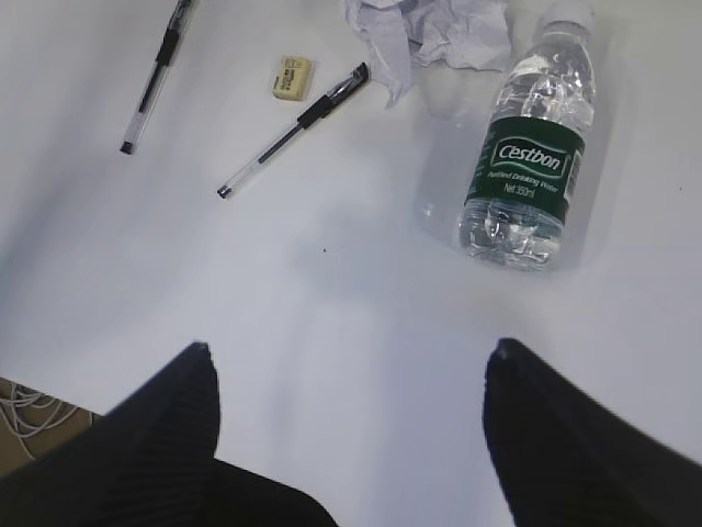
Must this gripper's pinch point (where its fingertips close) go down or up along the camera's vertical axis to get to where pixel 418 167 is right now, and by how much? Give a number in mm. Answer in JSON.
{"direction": "up", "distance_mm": 80}

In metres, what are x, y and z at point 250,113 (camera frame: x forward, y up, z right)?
(0.434, 0.104, -0.082)

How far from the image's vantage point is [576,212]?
1.176 feet

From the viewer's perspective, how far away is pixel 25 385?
16.50 inches

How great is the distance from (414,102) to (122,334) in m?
0.281

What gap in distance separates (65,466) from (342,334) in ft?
0.997

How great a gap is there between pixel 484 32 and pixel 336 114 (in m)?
0.122

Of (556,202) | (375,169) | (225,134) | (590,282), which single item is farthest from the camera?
(225,134)

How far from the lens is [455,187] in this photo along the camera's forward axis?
14.99 inches

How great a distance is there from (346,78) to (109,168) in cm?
21.1

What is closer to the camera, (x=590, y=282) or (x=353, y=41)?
(x=590, y=282)

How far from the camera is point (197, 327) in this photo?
0.398m

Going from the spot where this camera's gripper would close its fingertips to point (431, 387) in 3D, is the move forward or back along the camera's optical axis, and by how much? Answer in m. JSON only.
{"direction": "forward", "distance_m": 0.230}

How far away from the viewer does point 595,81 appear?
37.8cm

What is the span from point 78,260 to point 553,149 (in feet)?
1.197

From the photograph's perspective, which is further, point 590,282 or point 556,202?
point 590,282

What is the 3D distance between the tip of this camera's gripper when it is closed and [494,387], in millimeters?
32

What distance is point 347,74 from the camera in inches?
16.65

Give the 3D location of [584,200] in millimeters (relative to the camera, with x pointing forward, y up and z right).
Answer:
(359, 28, 153)

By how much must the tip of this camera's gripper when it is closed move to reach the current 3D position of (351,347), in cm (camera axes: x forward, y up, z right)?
(24.8, -4.6, 0.0)

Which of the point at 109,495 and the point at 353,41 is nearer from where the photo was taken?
the point at 109,495

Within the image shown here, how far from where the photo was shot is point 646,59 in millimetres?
374

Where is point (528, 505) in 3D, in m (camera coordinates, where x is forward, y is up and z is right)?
(0.096, -0.046, 0.031)

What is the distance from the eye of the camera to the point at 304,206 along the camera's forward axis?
40.3 cm

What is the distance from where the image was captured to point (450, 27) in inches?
15.96

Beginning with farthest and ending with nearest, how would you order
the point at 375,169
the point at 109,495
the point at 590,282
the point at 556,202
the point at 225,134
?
1. the point at 225,134
2. the point at 375,169
3. the point at 590,282
4. the point at 556,202
5. the point at 109,495

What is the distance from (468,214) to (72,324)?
1.032ft
